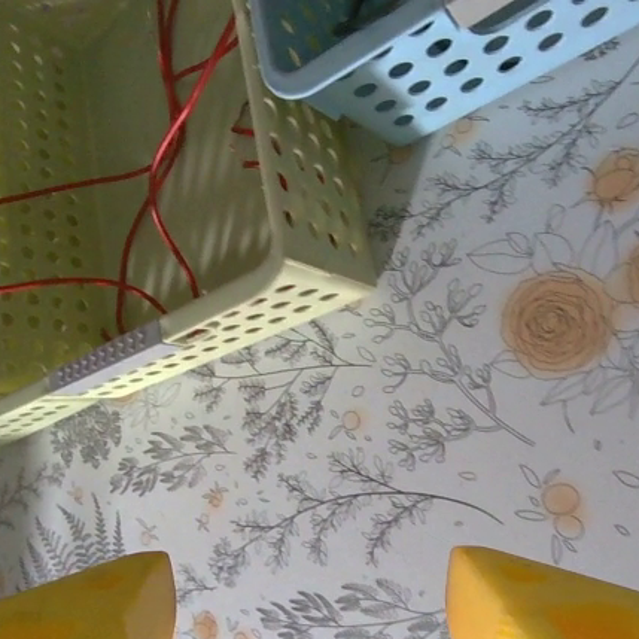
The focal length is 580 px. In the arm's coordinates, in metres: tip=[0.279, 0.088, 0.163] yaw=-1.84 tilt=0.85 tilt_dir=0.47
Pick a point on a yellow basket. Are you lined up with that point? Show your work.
Yellow basket: pixel (63, 103)
Going straight down, the gripper lands at: (558, 501)
Gap right in the picture ≈ -0.292 m
Gap up in the picture ≈ 0.258 m
Picture right, in the arm's axes = (cos(yaw), sin(yaw)) = (cos(-1.84), sin(-1.84)) = (-0.266, -0.964)
Picture up, in the arm's axes = (-sin(yaw), cos(yaw)) = (0.964, -0.266)
Move = gap right × picture right + gap up × picture up = -0.292 × (-0.266, -0.964) + 0.258 × (0.964, -0.266) = (0.326, 0.213) m
Target = tip + move = (0.279, 0.088) + (0.326, 0.213) = (0.605, 0.301) m
Length of the move = √(0.326² + 0.213²) = 0.389 m
Lined up (within 0.02 m)? 0.389 ≥ 0.02, so no
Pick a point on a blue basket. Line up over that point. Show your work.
Blue basket: pixel (413, 70)
Going straight down, the gripper lands at: (558, 501)
Gap right in the picture ≈ -0.021 m
Gap up in the picture ≈ 0.151 m
Picture right, in the arm's axes = (cos(yaw), sin(yaw)) = (cos(-1.84), sin(-1.84)) = (-0.266, -0.964)
Picture up, in the arm's axes = (-sin(yaw), cos(yaw)) = (0.964, -0.266)
Move = gap right × picture right + gap up × picture up = -0.021 × (-0.266, -0.964) + 0.151 × (0.964, -0.266) = (0.151, -0.020) m
Target = tip + move = (0.279, 0.088) + (0.151, -0.020) = (0.430, 0.068) m
Length of the move = √(0.151² + (-0.020)²) = 0.152 m
Lined up before moving (within 0.02 m)? 0.152 ≥ 0.02, so no
